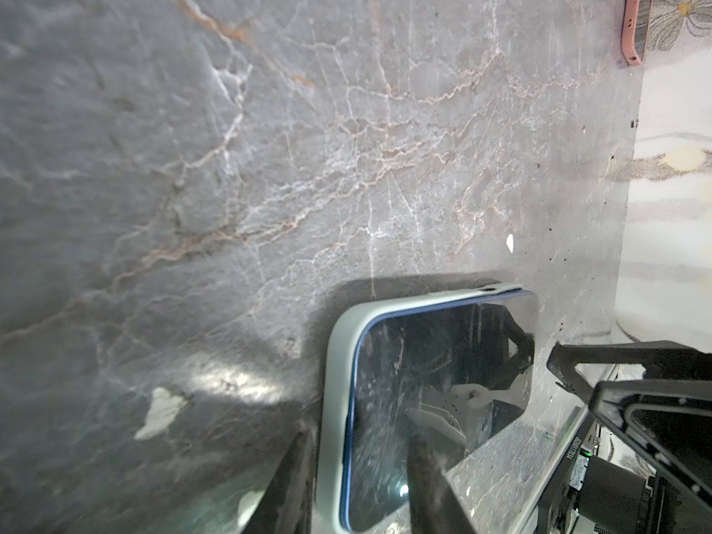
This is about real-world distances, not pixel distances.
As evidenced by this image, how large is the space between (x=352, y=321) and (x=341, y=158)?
4.8 cm

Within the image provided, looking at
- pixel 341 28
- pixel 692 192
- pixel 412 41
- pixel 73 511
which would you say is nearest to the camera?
pixel 73 511

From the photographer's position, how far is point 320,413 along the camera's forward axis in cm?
10.6

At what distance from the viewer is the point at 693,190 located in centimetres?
48.2

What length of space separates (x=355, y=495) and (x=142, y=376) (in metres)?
0.07

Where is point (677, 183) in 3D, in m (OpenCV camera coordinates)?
(0.511, -0.125, 0.494)

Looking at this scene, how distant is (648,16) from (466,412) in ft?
1.58

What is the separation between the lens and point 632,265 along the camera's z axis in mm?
548

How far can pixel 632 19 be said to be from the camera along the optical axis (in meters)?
0.32

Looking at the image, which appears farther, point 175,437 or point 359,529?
point 359,529

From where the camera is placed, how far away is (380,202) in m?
0.11

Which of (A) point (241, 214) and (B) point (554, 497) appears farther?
(B) point (554, 497)

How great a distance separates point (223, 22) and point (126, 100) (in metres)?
0.03

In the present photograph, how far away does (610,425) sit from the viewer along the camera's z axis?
14.6 cm

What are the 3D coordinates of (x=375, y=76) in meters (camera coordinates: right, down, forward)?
(0.007, -0.059, 0.106)

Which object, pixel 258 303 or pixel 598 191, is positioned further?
pixel 598 191

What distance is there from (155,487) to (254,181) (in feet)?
0.24

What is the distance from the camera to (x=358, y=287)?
11.2 centimetres

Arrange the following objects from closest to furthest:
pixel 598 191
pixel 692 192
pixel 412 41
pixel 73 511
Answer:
pixel 73 511 → pixel 412 41 → pixel 598 191 → pixel 692 192

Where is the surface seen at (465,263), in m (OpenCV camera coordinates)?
(0.056, -0.002, 0.160)

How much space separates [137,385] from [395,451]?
84 millimetres

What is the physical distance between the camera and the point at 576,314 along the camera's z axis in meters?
0.33

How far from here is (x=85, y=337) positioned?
63 mm
